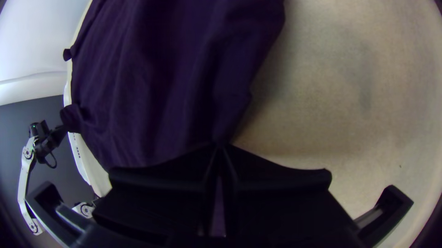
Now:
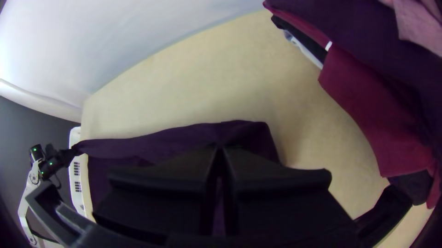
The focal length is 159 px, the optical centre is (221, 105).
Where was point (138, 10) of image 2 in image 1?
out of view
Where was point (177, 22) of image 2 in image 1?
out of view
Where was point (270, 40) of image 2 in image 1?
out of view
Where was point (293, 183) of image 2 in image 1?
on the gripper
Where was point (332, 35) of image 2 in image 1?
moved
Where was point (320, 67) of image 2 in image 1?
out of view
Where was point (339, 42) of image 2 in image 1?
moved
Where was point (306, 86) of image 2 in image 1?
out of view
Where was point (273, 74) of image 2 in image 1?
out of view
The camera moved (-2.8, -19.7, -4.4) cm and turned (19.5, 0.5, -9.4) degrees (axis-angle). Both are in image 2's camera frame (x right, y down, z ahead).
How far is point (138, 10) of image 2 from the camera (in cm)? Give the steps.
Match in image 1: out of view, so can't triangulate
Depth ≈ 26.9 cm
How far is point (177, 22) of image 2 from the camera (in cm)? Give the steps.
Match in image 1: out of view, so can't triangulate
Depth ≈ 32.3 cm
